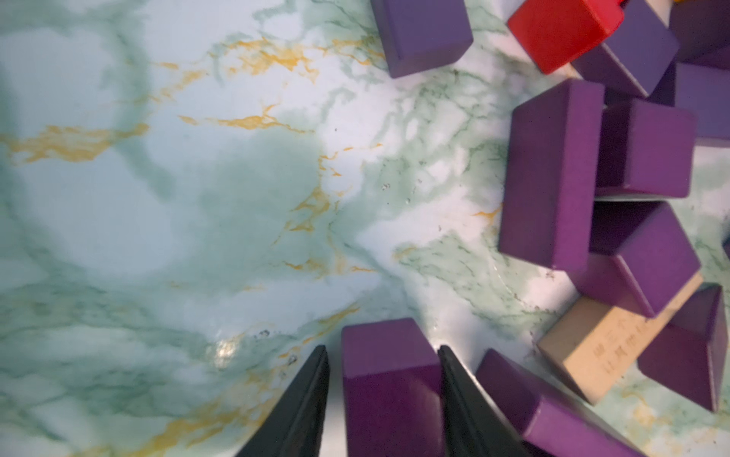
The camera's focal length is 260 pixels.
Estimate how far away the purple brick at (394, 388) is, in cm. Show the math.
Actual size: about 2.9 cm
Edge pixels: (343, 391), (441, 387)
Apparent size = sqrt((441 - 343)^2 + (391 - 387)^2) = 98 px
Distance = focal length * actual size / apparent size = 260 * 2.9 / 98 = 7.7 cm
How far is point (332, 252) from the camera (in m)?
0.10
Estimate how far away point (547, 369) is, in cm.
11.9
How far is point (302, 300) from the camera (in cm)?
10.0
